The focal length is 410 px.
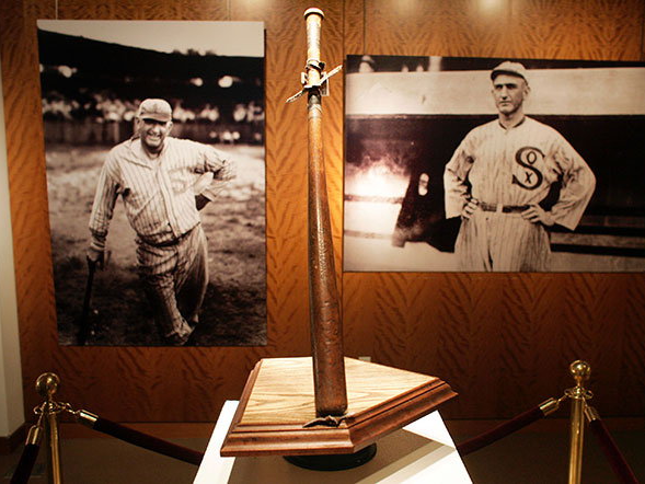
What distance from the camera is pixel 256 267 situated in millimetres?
2745

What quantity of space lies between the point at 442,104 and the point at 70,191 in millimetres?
2493

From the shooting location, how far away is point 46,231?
273 centimetres

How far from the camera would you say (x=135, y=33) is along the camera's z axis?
259 centimetres

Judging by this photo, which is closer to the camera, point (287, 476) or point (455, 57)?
point (287, 476)

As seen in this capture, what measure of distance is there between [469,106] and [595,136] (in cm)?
88

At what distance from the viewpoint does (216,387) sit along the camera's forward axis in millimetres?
2820

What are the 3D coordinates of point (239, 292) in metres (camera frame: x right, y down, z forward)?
(-0.56, 0.34, 2.76)

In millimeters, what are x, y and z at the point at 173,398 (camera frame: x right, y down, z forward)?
(-1026, 1077, 2826)

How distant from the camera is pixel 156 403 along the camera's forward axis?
2.83m

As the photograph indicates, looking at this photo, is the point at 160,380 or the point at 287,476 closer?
the point at 287,476

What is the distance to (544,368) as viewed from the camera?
2.82 meters

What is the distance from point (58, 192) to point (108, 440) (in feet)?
5.66

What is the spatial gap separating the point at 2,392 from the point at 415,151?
3121 mm

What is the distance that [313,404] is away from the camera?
120 cm

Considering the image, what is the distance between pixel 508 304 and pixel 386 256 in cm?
91

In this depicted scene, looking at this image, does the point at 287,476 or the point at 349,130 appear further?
the point at 349,130

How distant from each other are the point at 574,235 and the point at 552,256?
203mm

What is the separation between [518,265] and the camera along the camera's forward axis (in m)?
2.74

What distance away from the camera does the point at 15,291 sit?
278cm

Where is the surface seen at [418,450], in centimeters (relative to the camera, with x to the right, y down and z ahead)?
(34, 73, 141)
